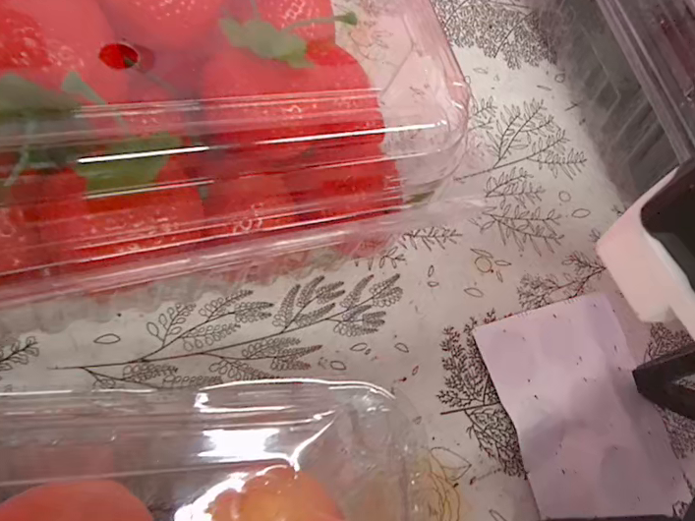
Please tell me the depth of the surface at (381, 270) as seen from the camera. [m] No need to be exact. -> 0.27
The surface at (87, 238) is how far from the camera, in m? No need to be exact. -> 0.21
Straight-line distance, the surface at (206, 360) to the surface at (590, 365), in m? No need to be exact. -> 0.15
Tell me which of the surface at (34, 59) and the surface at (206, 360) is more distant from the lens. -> surface at (206, 360)
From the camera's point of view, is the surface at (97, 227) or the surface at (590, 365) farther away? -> surface at (590, 365)
